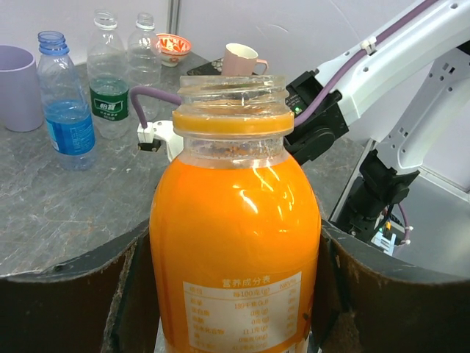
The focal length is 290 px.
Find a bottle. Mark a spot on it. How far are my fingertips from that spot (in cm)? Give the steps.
Where the fingertips would meet: pixel (236, 213), depth ≈ 14.9 cm
Bottle: pixel (67, 114), depth ≈ 40.5 cm
Forward = object depth - fingertip depth = 40.5 - 14.9 = 25.6 cm
Right of the fingertips ≈ -24.2 cm
Down from the fingertips ≈ -10.8 cm
Distance = sqrt(forward^2 + right^2 + down^2) = sqrt(25.6^2 + (-24.2)^2 + (-10.8)^2) = 36.8 cm
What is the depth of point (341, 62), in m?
0.312
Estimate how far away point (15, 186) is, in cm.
44.4
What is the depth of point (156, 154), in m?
0.570
